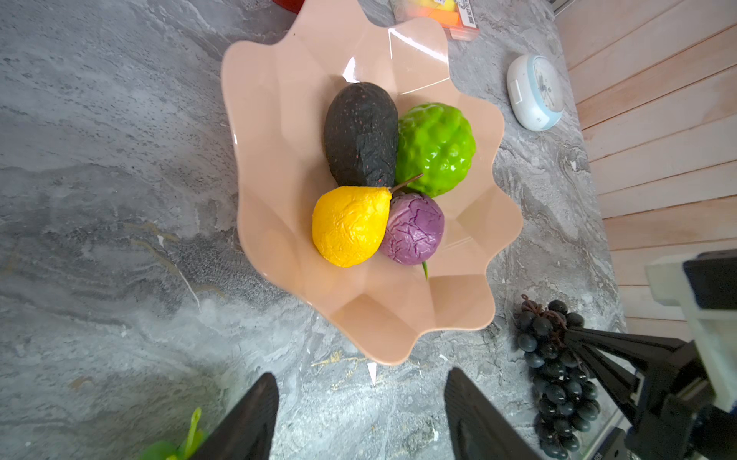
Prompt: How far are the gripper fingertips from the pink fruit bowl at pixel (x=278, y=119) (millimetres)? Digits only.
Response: 163

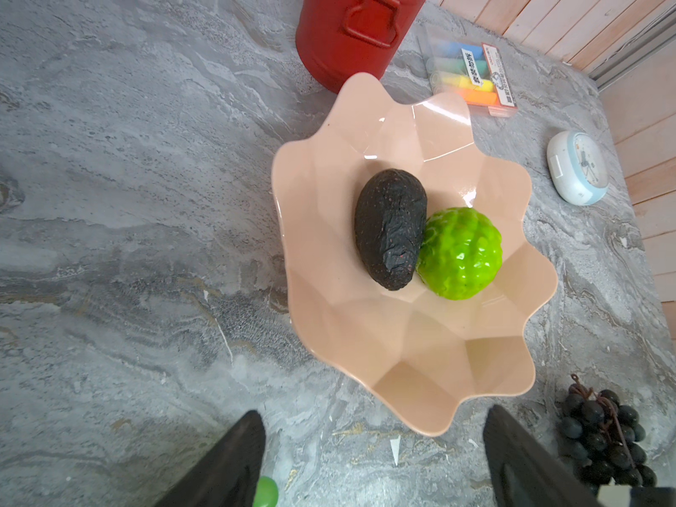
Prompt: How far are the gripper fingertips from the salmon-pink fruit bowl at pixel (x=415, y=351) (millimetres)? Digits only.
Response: 143

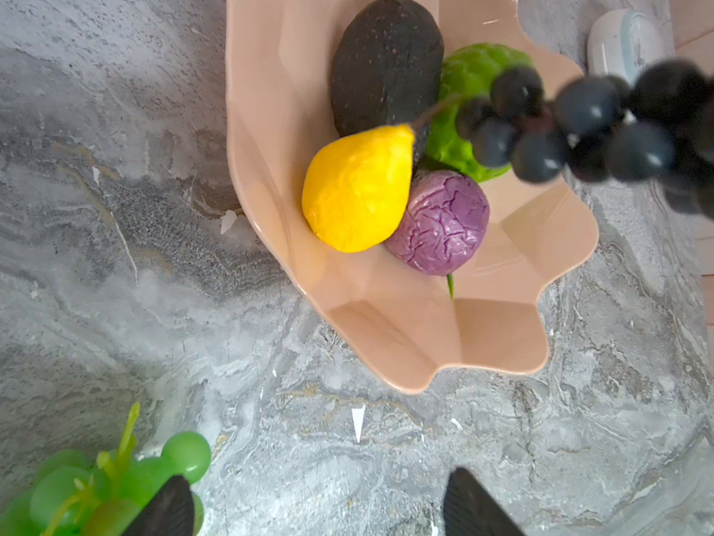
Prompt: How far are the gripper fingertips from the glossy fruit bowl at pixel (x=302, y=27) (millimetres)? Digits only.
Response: 201

